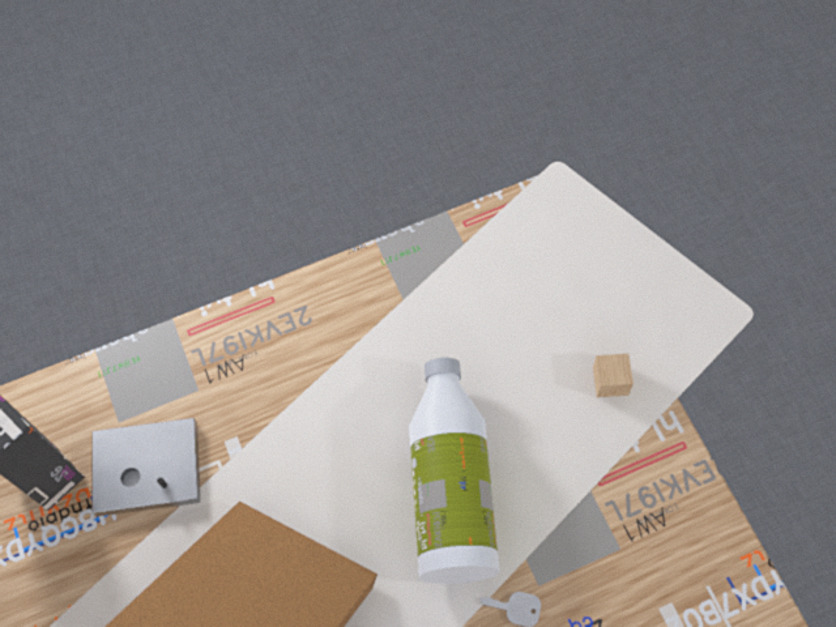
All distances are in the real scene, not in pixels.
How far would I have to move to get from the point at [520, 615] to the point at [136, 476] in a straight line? 13 in.
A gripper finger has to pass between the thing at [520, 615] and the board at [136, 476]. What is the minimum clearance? 9 in.
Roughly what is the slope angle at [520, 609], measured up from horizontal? 0°.
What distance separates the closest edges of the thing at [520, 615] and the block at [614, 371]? 7 in.
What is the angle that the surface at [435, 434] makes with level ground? 19°.
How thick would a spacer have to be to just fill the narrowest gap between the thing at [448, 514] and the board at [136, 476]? 7 in.
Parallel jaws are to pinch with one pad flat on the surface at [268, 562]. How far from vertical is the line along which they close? 41°.
